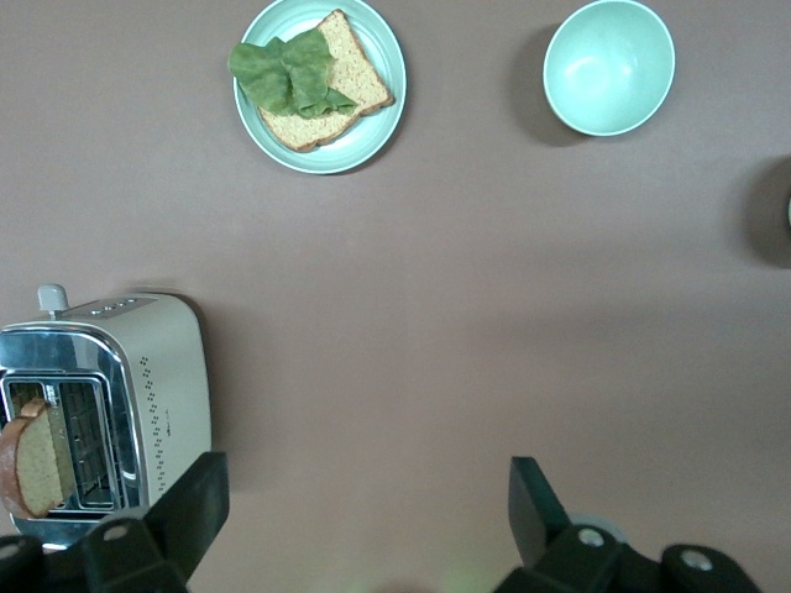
Query: please estimate depth for the toaster
(in millimetres)
Result: I'd estimate 488 mm.
Query: How far do I shift left or right to line up with the toaster in millimetres?
Result: 291 mm left.
